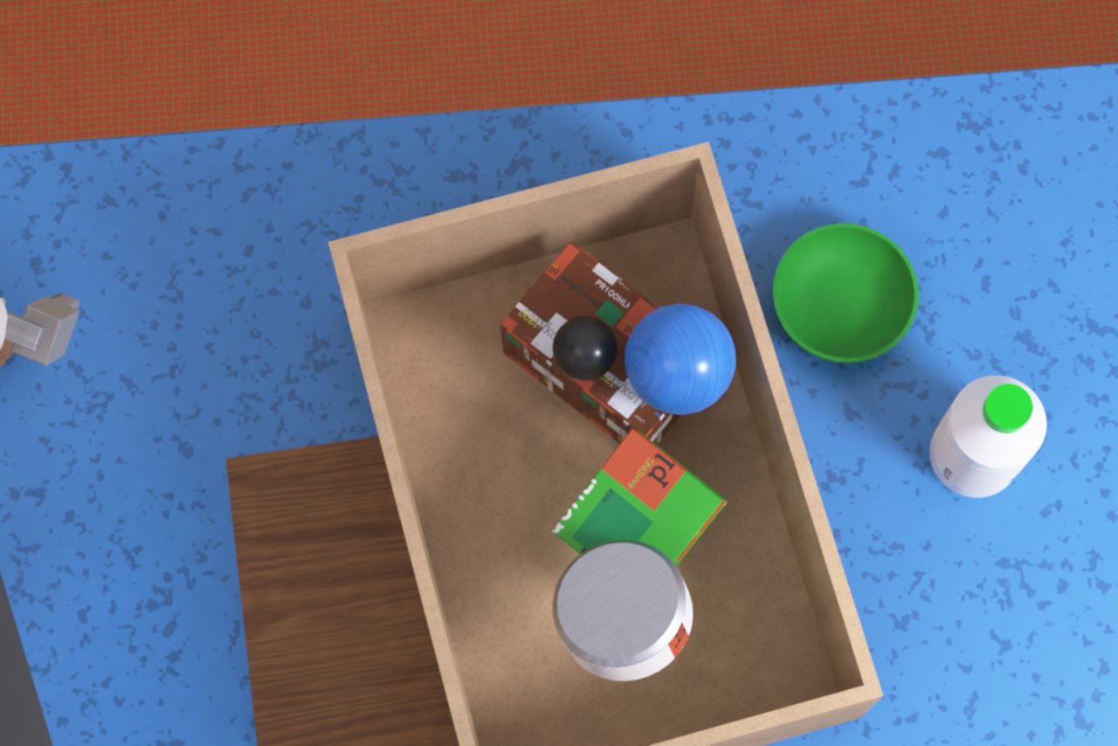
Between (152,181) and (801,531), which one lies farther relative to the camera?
(152,181)

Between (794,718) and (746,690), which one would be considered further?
(746,690)

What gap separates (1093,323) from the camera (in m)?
1.537

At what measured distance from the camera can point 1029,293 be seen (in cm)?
154.4

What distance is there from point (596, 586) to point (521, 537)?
0.140 meters

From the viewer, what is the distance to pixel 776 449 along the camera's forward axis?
4.758ft

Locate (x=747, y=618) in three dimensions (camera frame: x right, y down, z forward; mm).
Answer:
(128, 166, 1479)

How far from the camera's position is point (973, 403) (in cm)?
141.4

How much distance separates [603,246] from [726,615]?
276 millimetres

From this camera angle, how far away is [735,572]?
58.58 inches

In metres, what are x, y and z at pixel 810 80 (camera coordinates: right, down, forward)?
(0.277, -0.322, 2.407)

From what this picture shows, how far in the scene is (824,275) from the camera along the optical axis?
5.069 ft

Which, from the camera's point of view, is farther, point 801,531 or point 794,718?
point 801,531

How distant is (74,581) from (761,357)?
1.624 ft

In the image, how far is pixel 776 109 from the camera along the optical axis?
5.195ft

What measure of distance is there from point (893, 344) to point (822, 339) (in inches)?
2.08

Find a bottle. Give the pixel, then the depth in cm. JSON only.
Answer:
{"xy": [987, 436], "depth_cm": 140.5}

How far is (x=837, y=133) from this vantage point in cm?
157.8

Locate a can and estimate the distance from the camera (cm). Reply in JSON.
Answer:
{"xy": [623, 610], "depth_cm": 135.6}
